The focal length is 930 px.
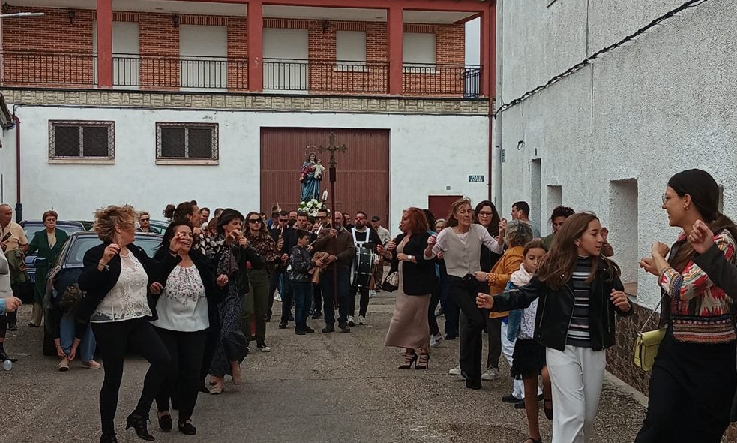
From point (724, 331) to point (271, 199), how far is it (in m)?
25.5

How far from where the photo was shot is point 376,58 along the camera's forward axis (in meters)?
32.2

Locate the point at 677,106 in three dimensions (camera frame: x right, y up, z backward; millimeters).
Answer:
(2802, 1044, -8408)

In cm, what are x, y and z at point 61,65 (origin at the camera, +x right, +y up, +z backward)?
(-999, 507, -3024)

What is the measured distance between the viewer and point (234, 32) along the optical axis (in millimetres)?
31415

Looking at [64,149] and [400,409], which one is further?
[64,149]

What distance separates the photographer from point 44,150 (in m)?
28.1

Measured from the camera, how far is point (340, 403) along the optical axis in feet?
28.8

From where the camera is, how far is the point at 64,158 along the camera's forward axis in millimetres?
28222

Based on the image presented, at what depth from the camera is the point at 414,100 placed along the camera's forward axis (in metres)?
30.2

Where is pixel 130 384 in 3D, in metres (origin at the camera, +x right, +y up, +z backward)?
(-2.50, -1.71, -9.76)

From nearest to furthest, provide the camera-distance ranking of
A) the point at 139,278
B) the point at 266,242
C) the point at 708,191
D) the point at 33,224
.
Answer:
the point at 708,191, the point at 139,278, the point at 266,242, the point at 33,224

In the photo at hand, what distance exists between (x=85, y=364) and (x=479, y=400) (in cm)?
481

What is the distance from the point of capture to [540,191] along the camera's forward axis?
13.9 meters

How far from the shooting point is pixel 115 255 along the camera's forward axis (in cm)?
699

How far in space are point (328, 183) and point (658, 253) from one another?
24.8m

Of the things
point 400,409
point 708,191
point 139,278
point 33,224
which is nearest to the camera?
point 708,191

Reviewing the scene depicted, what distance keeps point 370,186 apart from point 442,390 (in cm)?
2121

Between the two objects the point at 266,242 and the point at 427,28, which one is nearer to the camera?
the point at 266,242

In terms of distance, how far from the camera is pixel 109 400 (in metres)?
6.96

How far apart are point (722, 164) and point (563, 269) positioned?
94.4 inches

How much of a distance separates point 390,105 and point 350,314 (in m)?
16.1

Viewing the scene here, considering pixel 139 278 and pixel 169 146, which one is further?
pixel 169 146
